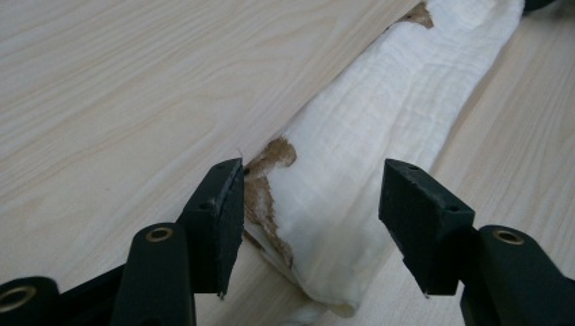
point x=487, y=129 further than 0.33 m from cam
no
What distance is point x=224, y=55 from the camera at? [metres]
0.191 m
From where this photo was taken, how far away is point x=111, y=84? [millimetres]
171 mm
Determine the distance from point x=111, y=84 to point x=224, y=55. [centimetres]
6.9 cm
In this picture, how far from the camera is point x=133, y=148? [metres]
0.154 m
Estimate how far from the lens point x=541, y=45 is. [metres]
0.227 m
